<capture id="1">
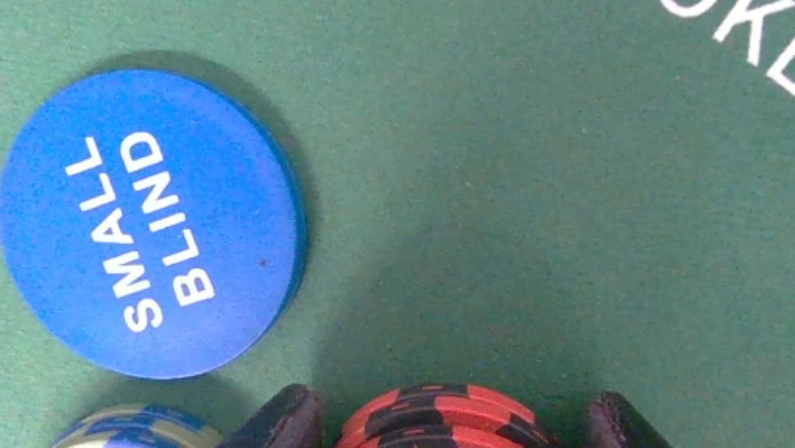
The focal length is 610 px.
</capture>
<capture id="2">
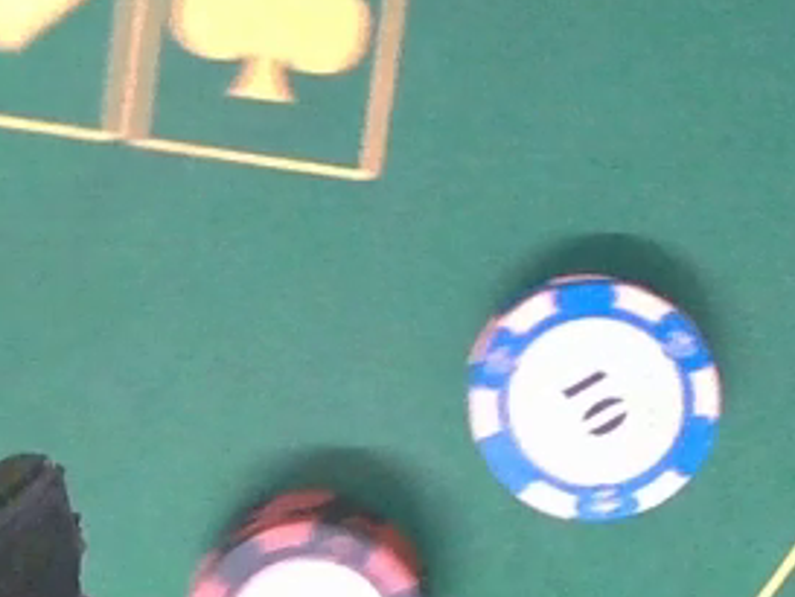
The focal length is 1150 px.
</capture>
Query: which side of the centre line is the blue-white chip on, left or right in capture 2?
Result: right
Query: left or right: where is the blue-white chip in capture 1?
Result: left
